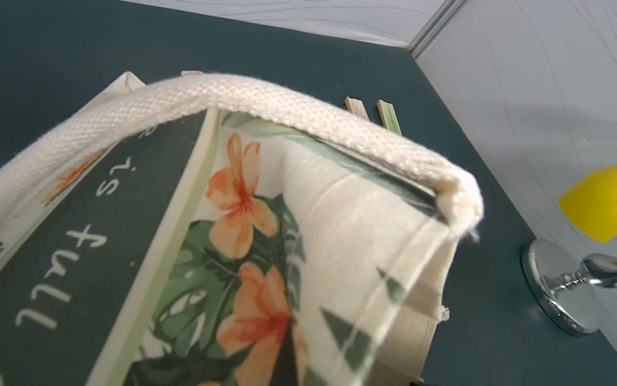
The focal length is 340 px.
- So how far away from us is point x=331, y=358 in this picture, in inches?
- 2.9 inches
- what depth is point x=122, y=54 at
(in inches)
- 16.0 inches
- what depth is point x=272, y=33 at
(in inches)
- 22.7 inches
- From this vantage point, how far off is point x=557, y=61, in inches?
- 24.0 inches
